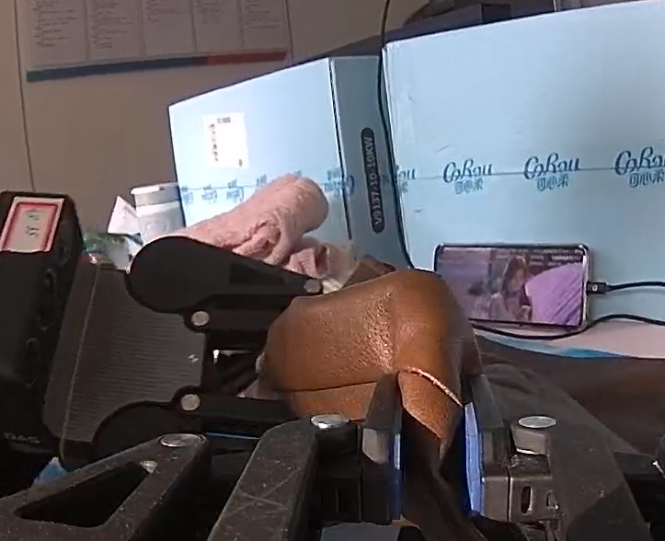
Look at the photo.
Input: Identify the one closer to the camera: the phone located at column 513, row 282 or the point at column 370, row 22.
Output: phone located at column 513, row 282
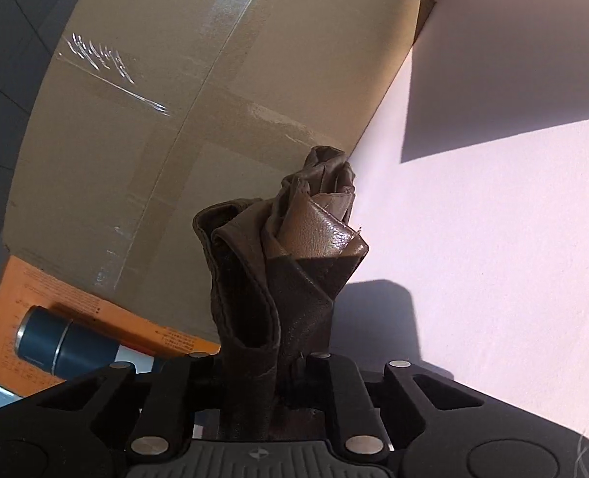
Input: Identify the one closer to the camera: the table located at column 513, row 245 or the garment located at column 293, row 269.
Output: garment
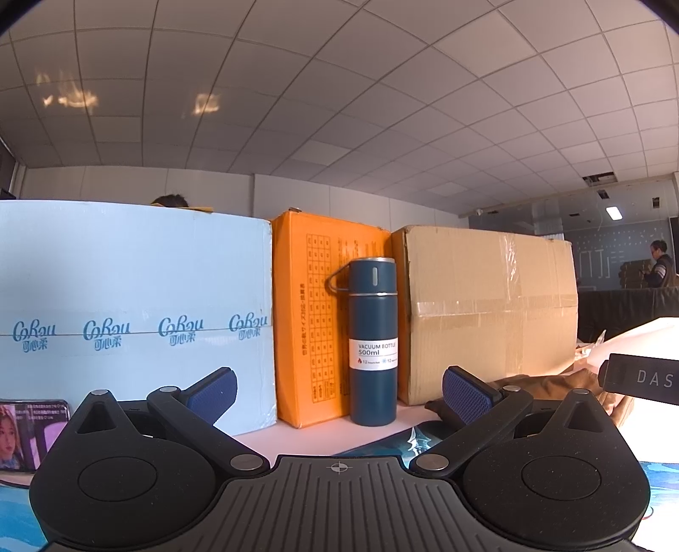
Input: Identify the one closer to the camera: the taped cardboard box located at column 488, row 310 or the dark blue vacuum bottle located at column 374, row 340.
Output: dark blue vacuum bottle
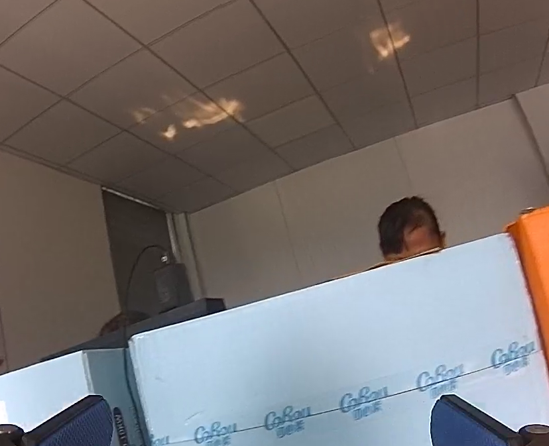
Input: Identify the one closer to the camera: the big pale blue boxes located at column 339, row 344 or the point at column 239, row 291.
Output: big pale blue boxes located at column 339, row 344
